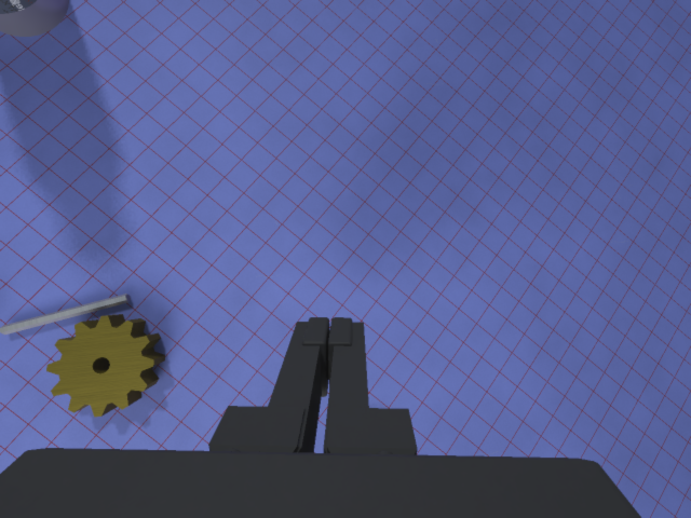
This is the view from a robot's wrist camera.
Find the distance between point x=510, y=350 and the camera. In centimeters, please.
20

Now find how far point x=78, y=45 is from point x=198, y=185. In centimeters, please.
11

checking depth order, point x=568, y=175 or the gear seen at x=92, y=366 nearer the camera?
gear seen at x=92, y=366

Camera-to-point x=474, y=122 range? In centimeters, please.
21

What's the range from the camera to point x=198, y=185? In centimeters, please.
18

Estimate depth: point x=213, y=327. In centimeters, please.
17

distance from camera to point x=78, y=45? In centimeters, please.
18

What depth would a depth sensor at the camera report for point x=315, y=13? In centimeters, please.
21

